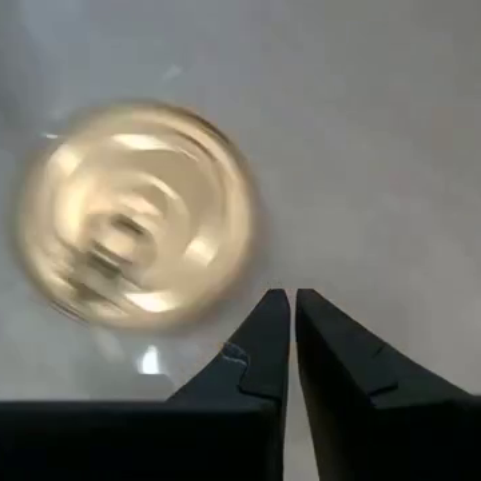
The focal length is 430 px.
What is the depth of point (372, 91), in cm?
22.9
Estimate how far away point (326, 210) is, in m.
0.21
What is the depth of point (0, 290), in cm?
18.9
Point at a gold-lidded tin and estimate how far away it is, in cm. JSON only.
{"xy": [136, 211], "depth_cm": 19.5}
